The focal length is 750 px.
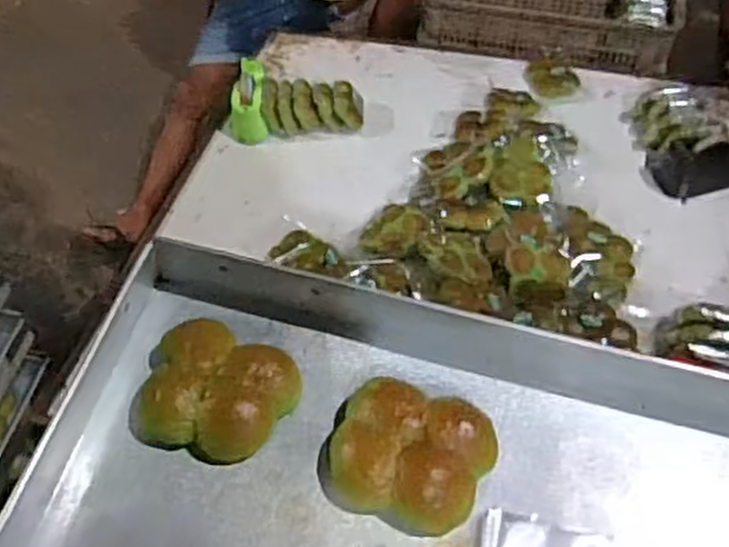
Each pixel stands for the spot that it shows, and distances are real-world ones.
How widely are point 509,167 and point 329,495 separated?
1005 mm

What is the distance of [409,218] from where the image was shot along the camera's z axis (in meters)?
1.452

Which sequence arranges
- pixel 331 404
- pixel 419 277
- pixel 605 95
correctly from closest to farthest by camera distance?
pixel 331 404 → pixel 419 277 → pixel 605 95

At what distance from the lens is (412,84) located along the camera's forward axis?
1.853 m

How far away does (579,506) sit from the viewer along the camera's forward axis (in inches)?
24.23

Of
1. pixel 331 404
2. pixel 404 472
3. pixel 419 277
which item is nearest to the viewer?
pixel 404 472

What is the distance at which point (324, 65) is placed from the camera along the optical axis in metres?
1.897

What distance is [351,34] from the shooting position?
2.055 meters

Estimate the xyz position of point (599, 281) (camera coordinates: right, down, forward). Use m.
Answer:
(0.435, 0.010, 1.451)

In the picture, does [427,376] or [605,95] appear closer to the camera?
[427,376]

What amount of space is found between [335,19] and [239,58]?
30.9 centimetres

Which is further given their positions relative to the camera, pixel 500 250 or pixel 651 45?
pixel 651 45

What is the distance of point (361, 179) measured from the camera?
1.630 m

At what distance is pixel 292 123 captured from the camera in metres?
1.709

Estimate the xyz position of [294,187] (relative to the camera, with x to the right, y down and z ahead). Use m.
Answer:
(-0.158, -0.194, 1.652)

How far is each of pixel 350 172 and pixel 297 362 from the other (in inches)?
40.43

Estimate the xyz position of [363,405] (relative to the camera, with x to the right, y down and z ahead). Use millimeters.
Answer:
(-2, 102, 608)

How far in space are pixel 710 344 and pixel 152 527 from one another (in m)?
1.037

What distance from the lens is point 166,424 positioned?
0.596 m

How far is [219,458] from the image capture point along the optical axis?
0.604 metres

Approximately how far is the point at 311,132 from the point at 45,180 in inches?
35.55

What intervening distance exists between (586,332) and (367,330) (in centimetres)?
76.1
